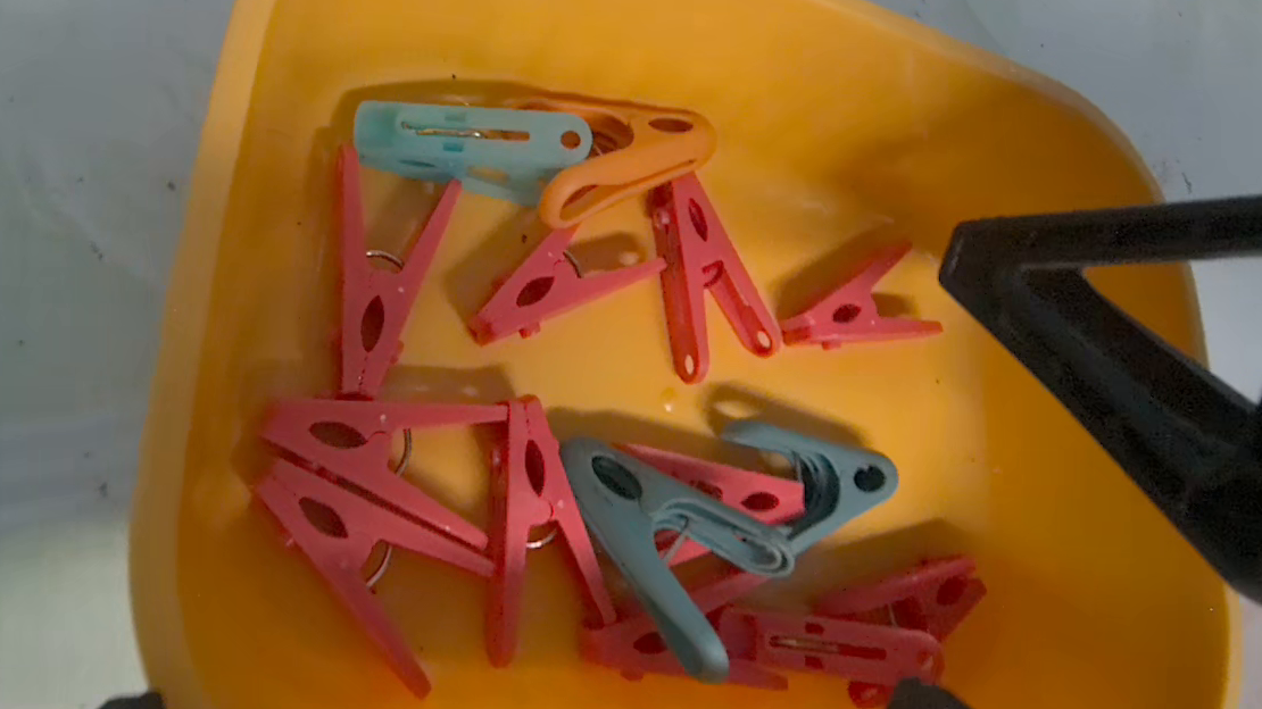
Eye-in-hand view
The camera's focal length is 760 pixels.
For a vector drawn from the red peg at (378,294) to the red clothespin at (696,247) in image coordinates, does its horizontal component point right or left? right
Would a rightward swipe starting at the red peg, as seen by the camera, head toward the red clothespin at (696,247)? yes
